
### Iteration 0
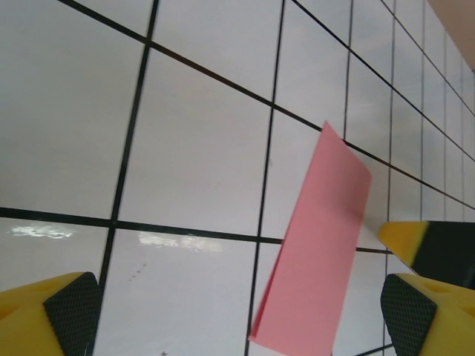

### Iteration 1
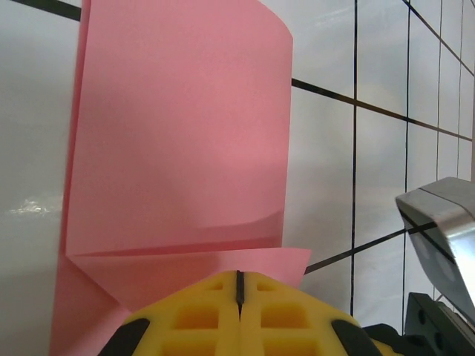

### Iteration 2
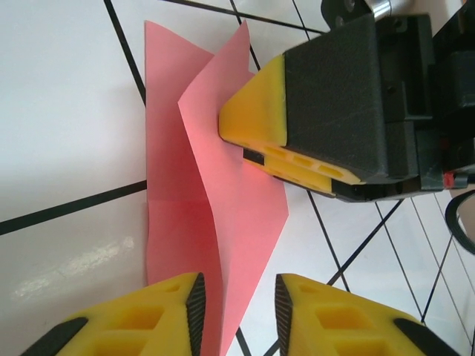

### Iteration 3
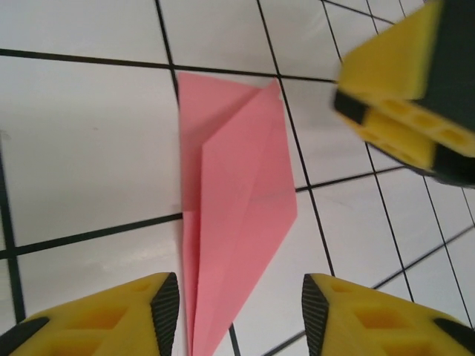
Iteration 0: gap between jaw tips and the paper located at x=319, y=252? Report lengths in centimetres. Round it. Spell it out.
seventeen centimetres
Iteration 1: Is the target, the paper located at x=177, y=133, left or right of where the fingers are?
left
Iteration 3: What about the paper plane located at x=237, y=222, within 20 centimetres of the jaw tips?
yes
